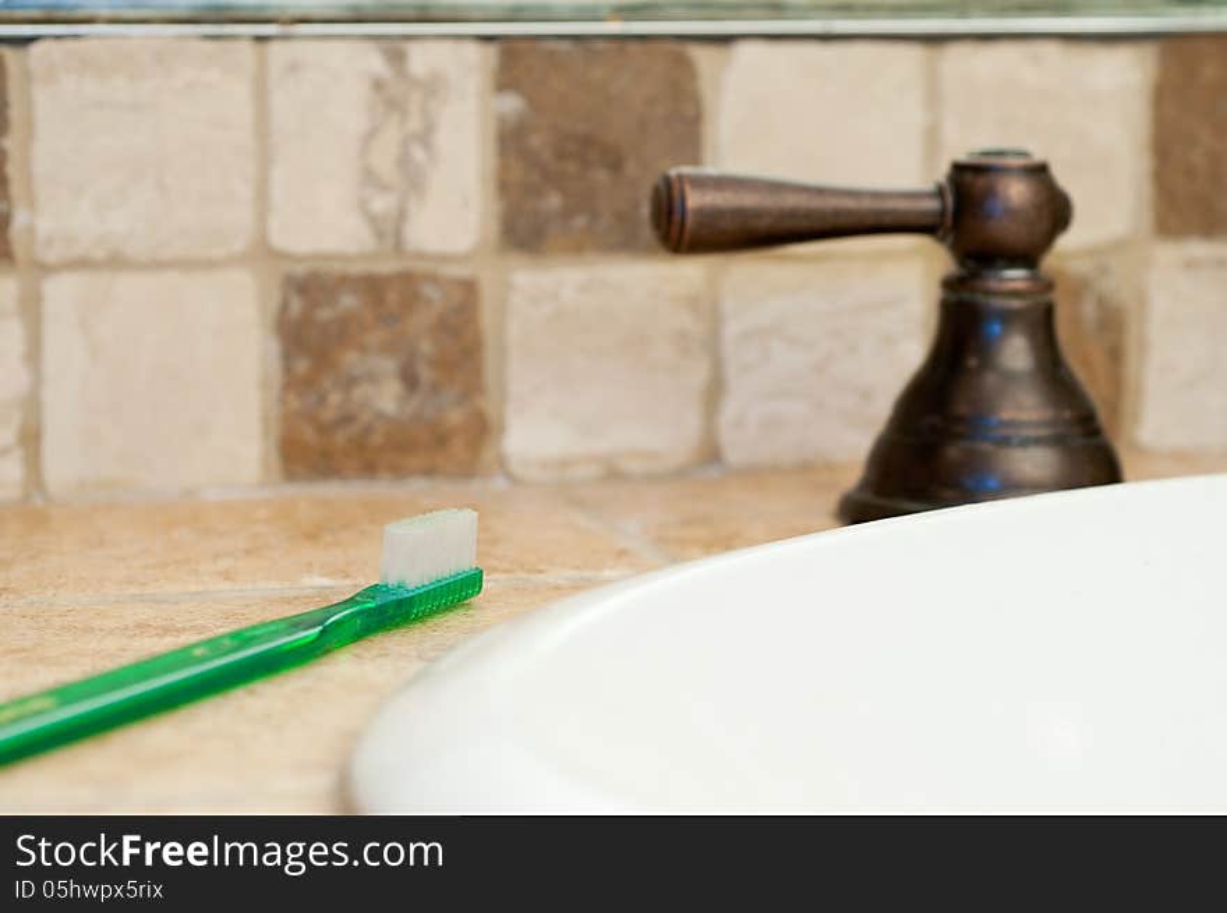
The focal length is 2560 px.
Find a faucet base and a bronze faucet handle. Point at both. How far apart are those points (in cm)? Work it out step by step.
Faucet base: at (985, 410), depth ≈ 53.9 cm
Bronze faucet handle: at (948, 212), depth ≈ 54.1 cm
Gap in the image plane ≈ 4.2 cm
Depth gap = 54.1 - 53.9 = 0.2 cm
Distance = √(gap in the image plane² + depth gap²) = √(4.2² + 0.2²) = 4.2 cm
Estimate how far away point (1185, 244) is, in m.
0.633
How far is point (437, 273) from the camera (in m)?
0.591
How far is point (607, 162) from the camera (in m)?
0.597
